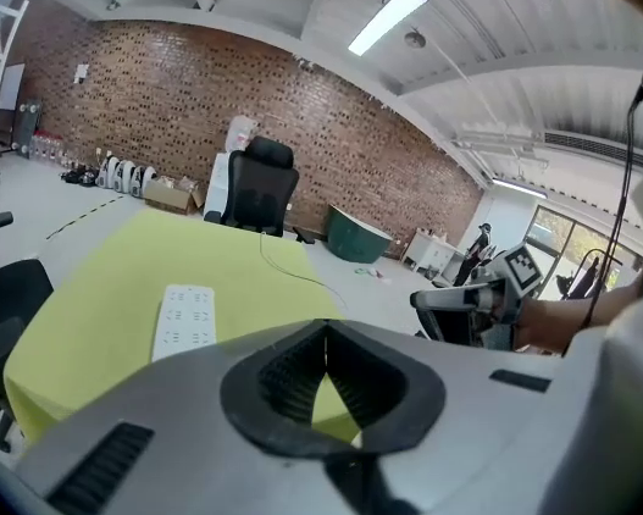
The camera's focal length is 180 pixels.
Tell me the distance from the viewpoint to the point at (x=320, y=198). Measure in cm. 267 cm.
Please tell me the depth of the point at (x=362, y=153) as seen from the camera. Measure in cm. 246 cm.
More than 400 cm between the camera and the point at (x=377, y=75)? Nope.
In this picture, how far from the camera is the point at (x=312, y=242)? Measure in cm. 113 cm.
Which one is more distant from the lens: the point at (x=461, y=84) or the point at (x=437, y=121)? The point at (x=437, y=121).
Measure the point at (x=362, y=153) to the point at (x=437, y=121), straight line. Measure in cm. 157 cm.
How far are the point at (x=461, y=84) and the point at (x=312, y=242) from each other? Measure in cm. 258 cm.
Looking at this photo, what's the depth of the point at (x=206, y=209)? Measure in cm. 204 cm.
